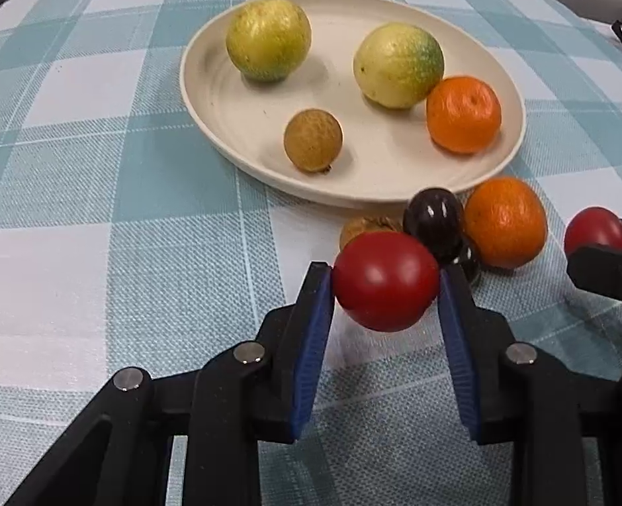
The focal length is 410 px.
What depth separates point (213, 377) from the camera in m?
0.082

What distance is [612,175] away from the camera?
0.214m

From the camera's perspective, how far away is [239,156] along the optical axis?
0.159 metres

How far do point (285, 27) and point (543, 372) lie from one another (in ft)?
0.639

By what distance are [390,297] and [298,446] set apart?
65mm

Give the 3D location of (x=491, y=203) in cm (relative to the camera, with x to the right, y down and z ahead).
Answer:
(7.3, -1.9, 15.3)

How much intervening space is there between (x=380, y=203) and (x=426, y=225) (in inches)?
1.01

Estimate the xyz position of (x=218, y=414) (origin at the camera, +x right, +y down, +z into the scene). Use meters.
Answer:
(-0.018, 0.031, 0.072)

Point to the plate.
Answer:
(238, 146)

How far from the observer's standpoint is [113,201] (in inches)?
6.98

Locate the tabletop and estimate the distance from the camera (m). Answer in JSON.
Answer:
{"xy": [33, 185], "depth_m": 0.176}

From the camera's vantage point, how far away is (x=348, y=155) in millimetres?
200

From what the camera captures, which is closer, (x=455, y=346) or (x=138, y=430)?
(x=138, y=430)

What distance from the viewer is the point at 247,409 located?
0.077 metres

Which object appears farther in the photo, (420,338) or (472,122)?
(472,122)

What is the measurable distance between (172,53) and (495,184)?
0.221 metres

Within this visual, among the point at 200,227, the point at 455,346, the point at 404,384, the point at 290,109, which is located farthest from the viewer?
the point at 290,109

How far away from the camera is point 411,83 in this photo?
0.624ft

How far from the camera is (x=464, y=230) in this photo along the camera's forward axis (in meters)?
0.145
